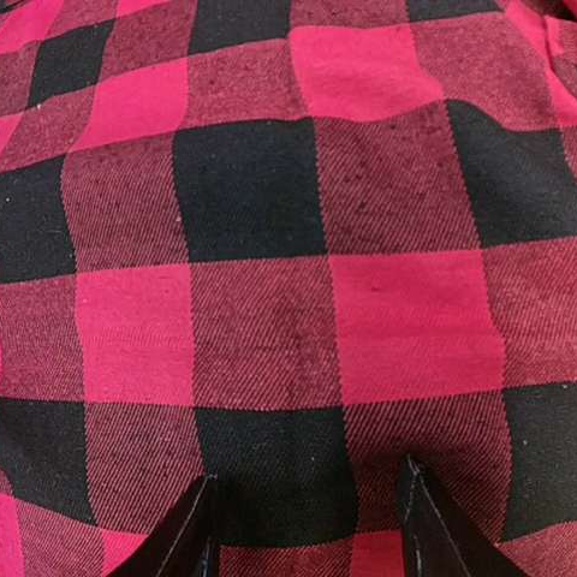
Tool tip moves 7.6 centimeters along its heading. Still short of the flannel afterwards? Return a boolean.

False

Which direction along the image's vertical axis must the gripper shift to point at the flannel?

Up

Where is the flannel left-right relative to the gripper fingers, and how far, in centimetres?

Left: 0.7 centimeters

